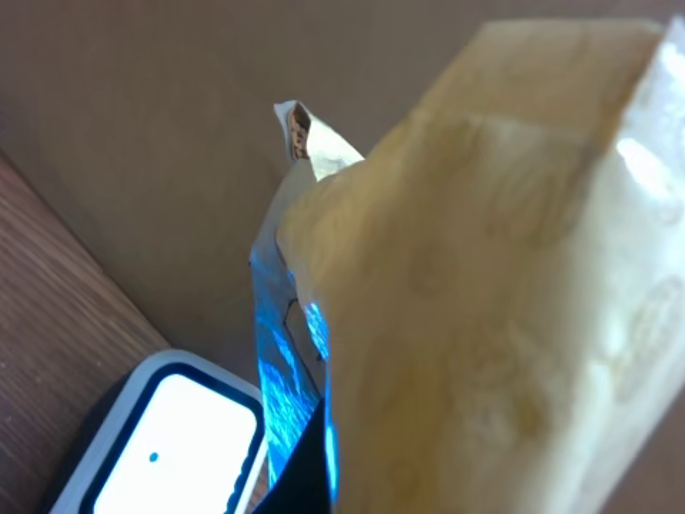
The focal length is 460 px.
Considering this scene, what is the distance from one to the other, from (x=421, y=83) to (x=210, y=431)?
0.206m

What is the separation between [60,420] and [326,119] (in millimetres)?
228

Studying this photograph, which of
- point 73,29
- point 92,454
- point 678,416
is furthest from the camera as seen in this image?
point 73,29

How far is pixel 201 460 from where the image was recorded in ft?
0.776

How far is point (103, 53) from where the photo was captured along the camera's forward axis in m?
0.289

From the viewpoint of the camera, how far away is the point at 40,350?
0.286 metres

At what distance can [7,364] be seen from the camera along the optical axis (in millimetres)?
271

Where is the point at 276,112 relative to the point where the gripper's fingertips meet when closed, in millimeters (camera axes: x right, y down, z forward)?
(-42, -114, 162)

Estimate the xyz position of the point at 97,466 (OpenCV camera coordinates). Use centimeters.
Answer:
(-10.8, 9.2, 21.1)

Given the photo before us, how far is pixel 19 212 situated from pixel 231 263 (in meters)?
0.148

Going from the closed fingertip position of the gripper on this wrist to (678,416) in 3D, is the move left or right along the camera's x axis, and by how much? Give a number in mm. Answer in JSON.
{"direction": "right", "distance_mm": 175}

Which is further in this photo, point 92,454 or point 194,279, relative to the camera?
point 194,279

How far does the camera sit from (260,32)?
24.7cm

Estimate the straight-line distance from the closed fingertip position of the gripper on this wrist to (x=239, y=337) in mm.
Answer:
250

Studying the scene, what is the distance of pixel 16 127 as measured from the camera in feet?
1.113

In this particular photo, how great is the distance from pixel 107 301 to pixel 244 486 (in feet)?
0.544

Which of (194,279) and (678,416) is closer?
(678,416)

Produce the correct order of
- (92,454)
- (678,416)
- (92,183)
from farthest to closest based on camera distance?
(92,183), (678,416), (92,454)

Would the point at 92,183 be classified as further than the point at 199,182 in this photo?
Yes

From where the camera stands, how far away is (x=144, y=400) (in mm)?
229

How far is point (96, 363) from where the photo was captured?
304 mm

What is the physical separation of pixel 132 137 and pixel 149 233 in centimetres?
6.4

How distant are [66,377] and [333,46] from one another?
0.247 m

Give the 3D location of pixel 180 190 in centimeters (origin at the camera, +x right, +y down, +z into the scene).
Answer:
(-10.4, -4.3, 30.5)

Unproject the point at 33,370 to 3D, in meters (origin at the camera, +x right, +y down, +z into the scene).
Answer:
(-0.179, 0.066, 0.279)

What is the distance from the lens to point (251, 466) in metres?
0.250

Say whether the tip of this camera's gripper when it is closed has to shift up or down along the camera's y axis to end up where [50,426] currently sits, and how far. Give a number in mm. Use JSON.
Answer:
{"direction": "down", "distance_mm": 61}
